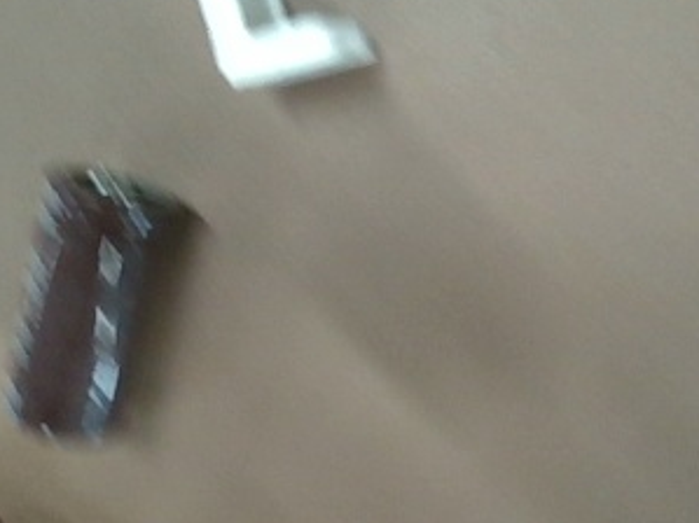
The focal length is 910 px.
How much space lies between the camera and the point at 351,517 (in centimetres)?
22.9

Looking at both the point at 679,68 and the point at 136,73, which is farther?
the point at 136,73

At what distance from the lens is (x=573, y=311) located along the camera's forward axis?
208 millimetres

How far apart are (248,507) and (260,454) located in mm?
16

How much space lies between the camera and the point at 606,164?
0.202 m

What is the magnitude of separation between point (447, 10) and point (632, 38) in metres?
0.041

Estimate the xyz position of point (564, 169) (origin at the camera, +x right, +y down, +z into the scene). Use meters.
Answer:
(0.048, -0.020, 0.204)

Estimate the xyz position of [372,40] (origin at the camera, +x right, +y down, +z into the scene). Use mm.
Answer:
(5, -50, 211)

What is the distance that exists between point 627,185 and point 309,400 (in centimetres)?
9.2

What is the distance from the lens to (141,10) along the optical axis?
224mm

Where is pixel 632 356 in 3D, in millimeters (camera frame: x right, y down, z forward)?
(65, 22, 206)

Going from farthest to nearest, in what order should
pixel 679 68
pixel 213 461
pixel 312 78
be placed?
pixel 213 461
pixel 312 78
pixel 679 68

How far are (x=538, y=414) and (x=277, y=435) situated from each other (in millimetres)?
67

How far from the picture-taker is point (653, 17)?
0.642 feet

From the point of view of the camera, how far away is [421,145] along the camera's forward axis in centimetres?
21.2

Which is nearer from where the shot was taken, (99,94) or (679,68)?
(679,68)

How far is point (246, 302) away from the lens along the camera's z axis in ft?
0.749

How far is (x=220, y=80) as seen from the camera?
0.222 m

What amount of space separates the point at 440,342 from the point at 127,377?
0.082m

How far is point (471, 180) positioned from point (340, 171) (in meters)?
0.031

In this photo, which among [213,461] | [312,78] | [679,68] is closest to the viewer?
[679,68]

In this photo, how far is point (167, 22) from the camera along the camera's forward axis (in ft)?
0.732
